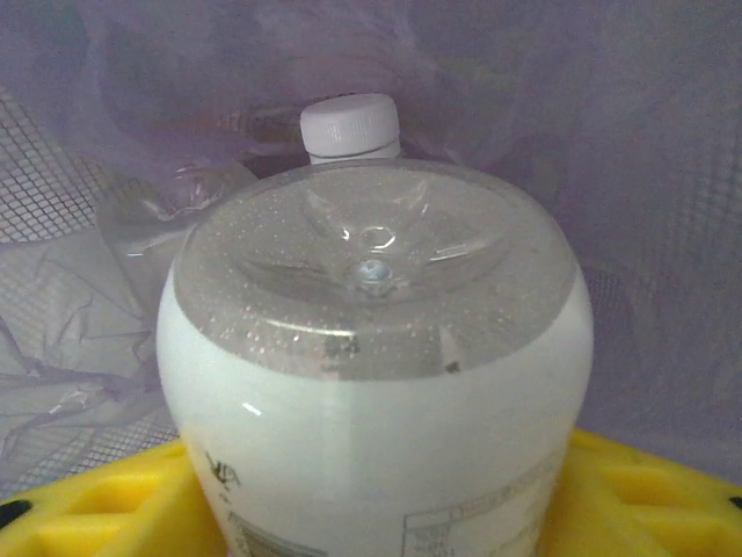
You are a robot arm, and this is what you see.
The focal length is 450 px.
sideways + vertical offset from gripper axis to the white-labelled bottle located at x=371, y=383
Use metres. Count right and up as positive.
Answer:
(-0.001, +0.039)
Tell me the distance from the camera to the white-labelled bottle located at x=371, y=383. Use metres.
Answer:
0.051
